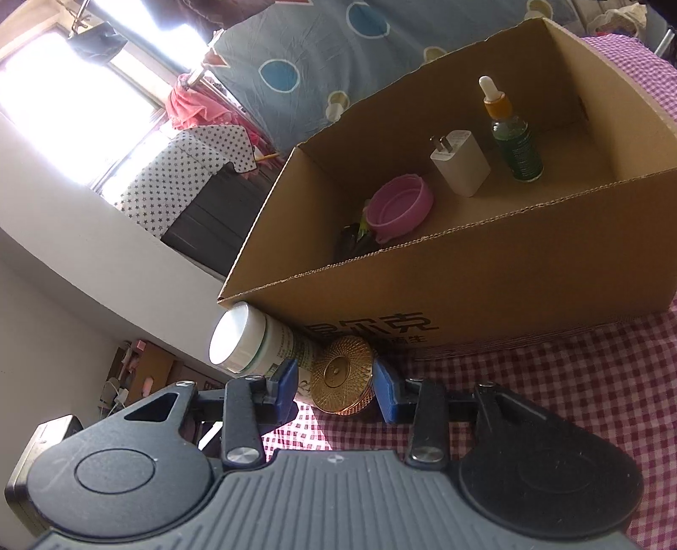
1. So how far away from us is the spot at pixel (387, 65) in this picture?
1169 mm
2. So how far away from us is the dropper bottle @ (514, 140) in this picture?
191 mm
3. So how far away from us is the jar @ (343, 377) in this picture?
201 mm
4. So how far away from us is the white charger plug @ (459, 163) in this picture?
236 mm
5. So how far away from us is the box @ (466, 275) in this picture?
128 mm
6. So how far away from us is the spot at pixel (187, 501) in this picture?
40 mm
